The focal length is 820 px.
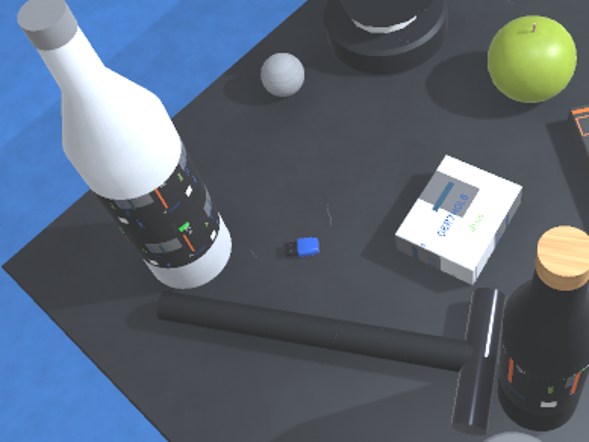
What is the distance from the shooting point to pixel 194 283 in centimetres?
71.5

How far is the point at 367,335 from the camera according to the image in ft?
2.102

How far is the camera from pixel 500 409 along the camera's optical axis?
0.618 m

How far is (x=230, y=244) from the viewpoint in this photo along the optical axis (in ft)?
2.407

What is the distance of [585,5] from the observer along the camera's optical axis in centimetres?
80.0

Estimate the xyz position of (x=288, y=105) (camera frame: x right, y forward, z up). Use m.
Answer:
(-0.006, 0.804, 0.115)

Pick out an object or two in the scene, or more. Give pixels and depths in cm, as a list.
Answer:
- ball (282,74): 77.6 cm
- plug (302,247): 71.1 cm

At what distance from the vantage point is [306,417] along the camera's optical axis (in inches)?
25.35

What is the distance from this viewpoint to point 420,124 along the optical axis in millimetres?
763

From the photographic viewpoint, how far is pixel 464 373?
61.4 centimetres
